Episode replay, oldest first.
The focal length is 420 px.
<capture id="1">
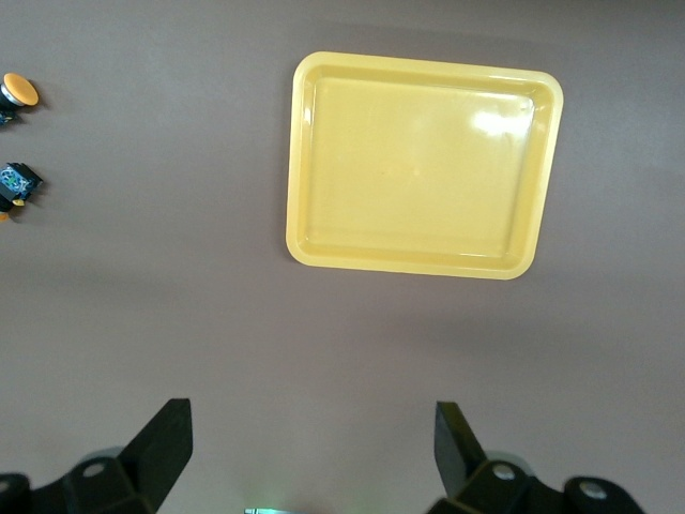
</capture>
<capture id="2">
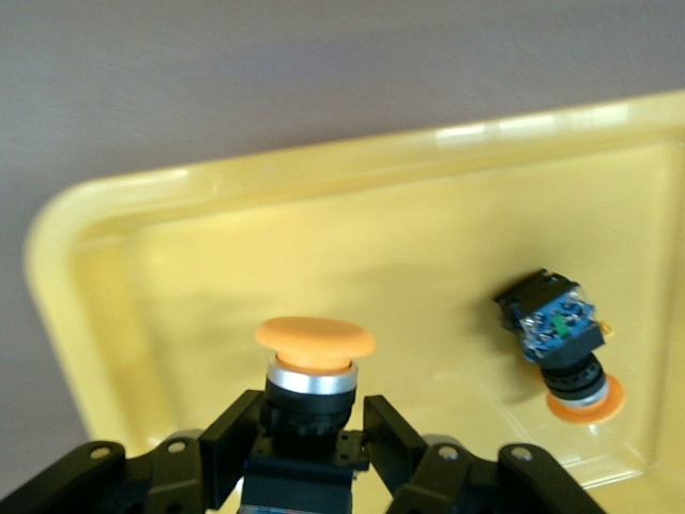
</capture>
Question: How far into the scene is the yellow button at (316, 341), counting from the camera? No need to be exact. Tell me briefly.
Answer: 130mm.

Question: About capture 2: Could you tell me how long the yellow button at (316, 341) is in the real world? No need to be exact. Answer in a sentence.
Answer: It comes to about 39mm.

